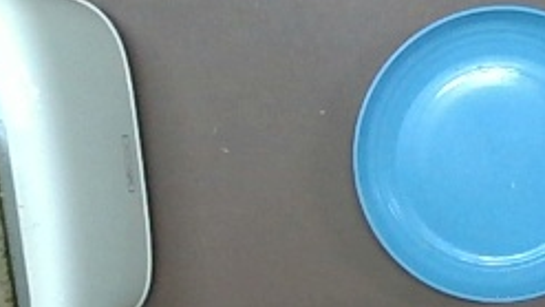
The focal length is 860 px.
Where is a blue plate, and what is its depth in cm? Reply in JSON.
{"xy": [501, 129], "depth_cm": 59.3}
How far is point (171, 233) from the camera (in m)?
0.613
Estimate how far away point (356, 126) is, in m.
0.600
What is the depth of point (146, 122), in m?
0.600
